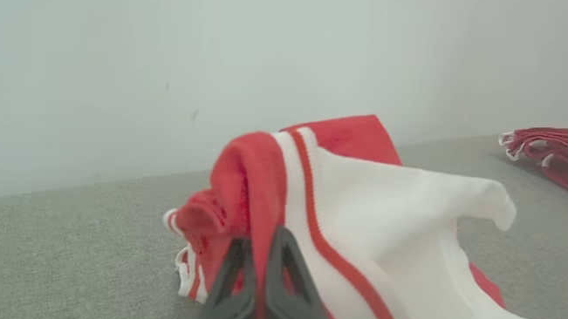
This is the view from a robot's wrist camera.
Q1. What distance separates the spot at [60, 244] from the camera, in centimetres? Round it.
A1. 25cm

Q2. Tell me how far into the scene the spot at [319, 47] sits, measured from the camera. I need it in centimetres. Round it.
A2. 57cm

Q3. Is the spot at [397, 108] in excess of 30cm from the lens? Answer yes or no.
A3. yes

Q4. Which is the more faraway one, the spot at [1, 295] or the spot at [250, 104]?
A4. the spot at [250, 104]

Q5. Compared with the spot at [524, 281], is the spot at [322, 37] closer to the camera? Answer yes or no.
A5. no

